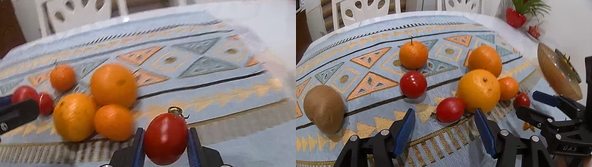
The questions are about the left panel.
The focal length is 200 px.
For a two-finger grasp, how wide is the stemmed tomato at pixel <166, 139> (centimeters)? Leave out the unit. 2.5
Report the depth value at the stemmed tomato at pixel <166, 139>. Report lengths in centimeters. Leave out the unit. 10.4
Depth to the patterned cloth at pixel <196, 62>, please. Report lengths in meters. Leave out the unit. 0.287
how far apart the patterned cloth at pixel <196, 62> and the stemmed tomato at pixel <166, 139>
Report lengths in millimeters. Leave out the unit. 198
